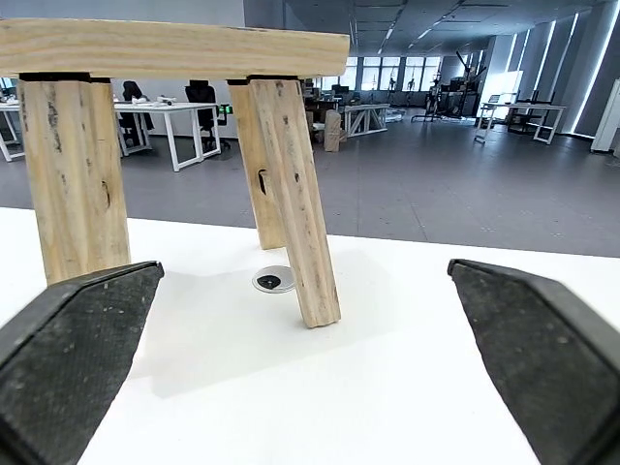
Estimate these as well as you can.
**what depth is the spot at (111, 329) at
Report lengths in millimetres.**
73mm.

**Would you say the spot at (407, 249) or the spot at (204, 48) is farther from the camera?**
The spot at (407, 249).

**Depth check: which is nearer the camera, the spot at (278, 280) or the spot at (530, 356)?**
The spot at (530, 356).

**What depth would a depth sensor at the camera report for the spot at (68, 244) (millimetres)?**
195mm.

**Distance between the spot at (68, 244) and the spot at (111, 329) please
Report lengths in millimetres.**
166mm.

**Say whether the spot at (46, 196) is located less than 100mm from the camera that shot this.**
No.

